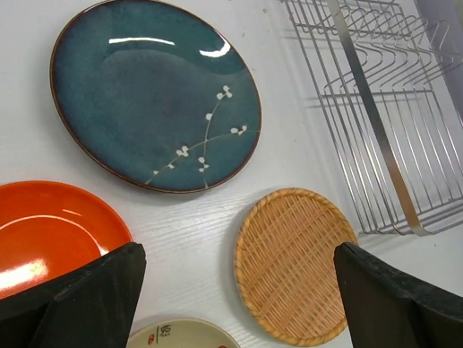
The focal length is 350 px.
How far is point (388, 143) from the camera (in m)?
0.379
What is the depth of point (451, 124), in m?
0.665
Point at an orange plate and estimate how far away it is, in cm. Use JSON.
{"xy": [32, 230], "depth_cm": 28.7}
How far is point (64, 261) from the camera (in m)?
0.293
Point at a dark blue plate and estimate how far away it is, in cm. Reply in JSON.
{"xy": [154, 91], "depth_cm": 36.7}
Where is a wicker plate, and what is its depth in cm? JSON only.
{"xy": [291, 232], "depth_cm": 40.9}
